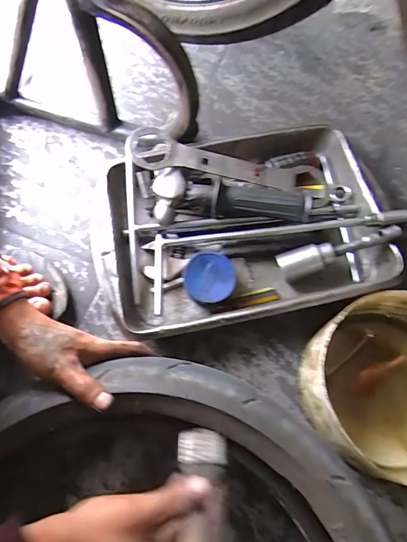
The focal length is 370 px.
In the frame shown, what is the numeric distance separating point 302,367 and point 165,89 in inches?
18.75

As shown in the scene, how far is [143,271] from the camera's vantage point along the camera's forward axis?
1.536 ft

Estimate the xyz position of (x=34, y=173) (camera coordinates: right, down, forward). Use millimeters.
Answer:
(-256, -147, 541)

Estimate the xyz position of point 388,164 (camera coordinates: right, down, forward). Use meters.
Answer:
(0.272, -0.157, 0.543)

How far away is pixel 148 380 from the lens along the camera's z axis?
0.347 m

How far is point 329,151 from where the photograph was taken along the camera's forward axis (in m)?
0.517

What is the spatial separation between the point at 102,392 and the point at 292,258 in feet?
0.866

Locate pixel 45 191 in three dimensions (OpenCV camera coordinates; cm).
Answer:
(-23.5, -11.8, 53.2)

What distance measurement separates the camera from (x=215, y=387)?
349 mm

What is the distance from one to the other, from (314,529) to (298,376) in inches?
5.72

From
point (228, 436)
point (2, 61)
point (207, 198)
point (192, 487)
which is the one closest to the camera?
point (192, 487)

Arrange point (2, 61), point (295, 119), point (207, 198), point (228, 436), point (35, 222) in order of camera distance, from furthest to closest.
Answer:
point (2, 61) > point (295, 119) > point (35, 222) > point (207, 198) > point (228, 436)

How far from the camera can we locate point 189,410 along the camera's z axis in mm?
341

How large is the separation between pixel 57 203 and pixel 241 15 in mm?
354

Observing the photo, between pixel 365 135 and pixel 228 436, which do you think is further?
pixel 365 135

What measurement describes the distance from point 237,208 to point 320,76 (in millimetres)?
332

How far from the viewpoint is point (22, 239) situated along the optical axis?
50.2cm

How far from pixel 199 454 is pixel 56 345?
0.162 meters

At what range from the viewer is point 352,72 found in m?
0.608

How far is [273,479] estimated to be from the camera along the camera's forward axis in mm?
335

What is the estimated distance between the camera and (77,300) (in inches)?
18.53

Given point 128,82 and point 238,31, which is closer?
point 238,31

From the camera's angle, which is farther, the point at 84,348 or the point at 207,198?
the point at 207,198
